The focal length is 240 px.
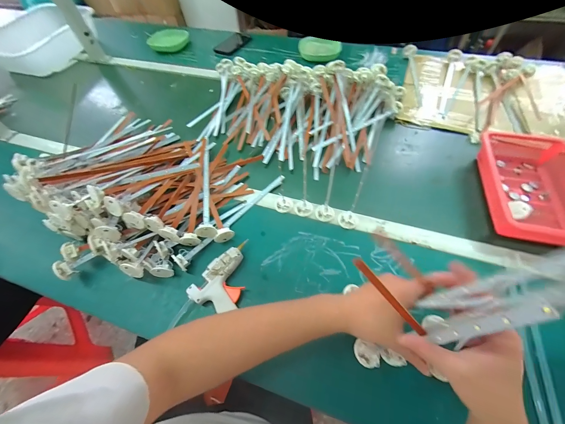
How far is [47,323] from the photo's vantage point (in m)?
1.256

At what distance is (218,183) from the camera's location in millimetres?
560

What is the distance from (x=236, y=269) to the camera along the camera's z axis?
45.3 cm

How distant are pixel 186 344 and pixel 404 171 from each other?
61.2cm

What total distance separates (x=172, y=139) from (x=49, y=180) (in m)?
0.277

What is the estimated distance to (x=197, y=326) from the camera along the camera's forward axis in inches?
10.46

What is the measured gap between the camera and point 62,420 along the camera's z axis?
0.169m

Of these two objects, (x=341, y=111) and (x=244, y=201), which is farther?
(x=341, y=111)

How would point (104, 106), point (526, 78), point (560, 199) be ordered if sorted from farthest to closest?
point (104, 106), point (526, 78), point (560, 199)

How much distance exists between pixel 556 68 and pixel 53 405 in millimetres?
1305

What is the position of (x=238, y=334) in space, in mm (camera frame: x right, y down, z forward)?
(-53, 145, 283)

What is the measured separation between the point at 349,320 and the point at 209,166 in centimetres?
45.5

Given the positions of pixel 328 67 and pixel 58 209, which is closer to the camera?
pixel 58 209

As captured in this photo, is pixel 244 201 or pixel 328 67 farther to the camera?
pixel 328 67

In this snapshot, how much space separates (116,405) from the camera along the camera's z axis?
19.6cm

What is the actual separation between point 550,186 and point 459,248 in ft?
0.914

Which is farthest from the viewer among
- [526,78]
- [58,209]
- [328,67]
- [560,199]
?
[526,78]

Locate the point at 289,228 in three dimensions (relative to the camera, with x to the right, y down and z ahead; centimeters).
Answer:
(1.5, 3.5, 49.5)

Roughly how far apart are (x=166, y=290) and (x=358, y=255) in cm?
36.8

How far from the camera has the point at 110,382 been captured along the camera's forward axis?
0.215m

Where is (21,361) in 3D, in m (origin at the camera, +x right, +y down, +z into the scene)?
(-0.964, 0.551, 0.881)

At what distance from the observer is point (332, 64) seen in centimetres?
64.2

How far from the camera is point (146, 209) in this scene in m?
0.463
